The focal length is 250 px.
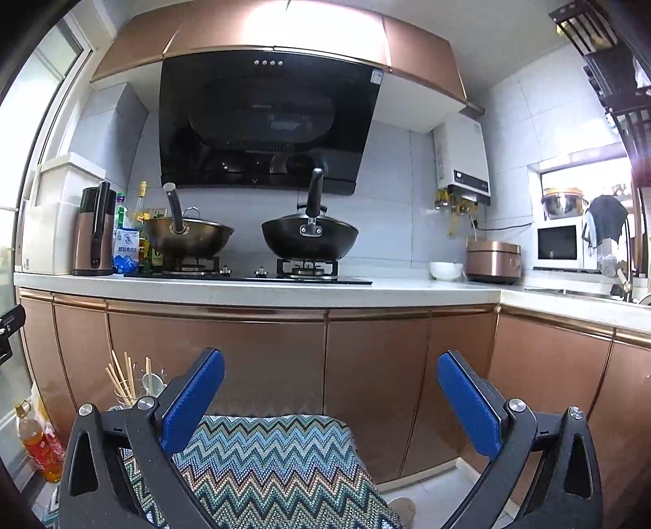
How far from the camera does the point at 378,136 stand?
1169mm

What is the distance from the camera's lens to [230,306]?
0.513m

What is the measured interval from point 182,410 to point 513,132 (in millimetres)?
1785

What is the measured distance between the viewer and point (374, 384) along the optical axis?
61.7 centimetres

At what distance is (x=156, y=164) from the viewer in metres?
0.913

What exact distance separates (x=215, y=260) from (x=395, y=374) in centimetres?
67.4

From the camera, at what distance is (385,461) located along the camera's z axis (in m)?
0.657

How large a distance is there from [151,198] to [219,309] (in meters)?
0.863

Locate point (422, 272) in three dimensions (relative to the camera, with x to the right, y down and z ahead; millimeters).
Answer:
(487, -27, 1277)

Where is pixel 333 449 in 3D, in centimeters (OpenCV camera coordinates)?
(0.3, 35.7, 43.3)

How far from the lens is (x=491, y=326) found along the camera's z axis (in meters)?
0.714

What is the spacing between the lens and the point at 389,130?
1181mm

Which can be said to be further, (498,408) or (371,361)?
(371,361)

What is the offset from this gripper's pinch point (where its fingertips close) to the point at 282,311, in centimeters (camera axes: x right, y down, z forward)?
(-10.8, 3.8, 41.3)

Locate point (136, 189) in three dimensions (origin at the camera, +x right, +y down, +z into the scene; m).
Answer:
(-0.950, -0.426, 0.896)

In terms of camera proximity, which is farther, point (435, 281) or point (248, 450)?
point (435, 281)

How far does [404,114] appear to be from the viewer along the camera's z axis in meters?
1.056

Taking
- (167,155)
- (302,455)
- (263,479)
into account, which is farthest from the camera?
(167,155)

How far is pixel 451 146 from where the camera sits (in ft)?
3.653

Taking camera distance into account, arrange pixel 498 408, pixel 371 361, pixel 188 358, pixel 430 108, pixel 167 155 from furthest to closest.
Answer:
pixel 430 108
pixel 167 155
pixel 371 361
pixel 188 358
pixel 498 408

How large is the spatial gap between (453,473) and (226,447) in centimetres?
94.9

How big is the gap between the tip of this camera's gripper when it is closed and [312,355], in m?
0.465

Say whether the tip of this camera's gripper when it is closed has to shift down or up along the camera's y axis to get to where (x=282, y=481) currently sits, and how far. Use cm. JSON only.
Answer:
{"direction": "down", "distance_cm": 33.4}

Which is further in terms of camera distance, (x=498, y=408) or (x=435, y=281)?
(x=435, y=281)

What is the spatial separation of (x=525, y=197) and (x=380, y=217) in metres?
0.876

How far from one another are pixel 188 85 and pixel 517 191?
5.588ft

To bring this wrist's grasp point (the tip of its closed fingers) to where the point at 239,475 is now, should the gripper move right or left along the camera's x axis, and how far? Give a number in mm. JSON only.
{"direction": "left", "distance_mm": 172}
